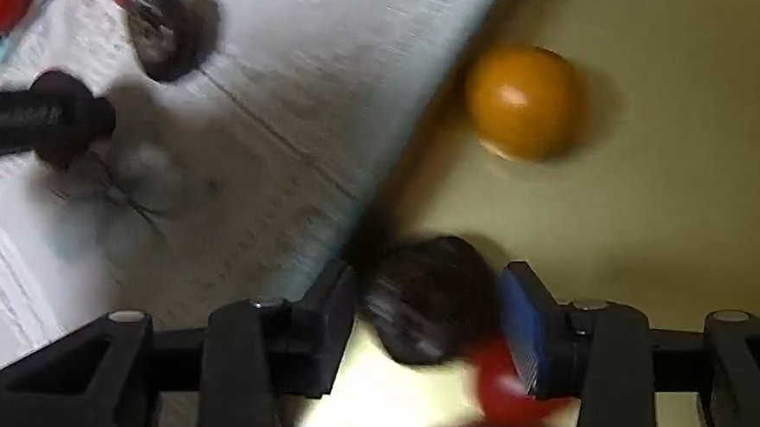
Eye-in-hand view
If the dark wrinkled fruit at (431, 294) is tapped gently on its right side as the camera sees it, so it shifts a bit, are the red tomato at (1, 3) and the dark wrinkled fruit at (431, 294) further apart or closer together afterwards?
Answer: closer together
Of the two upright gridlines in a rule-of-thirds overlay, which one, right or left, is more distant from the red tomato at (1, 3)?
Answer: right
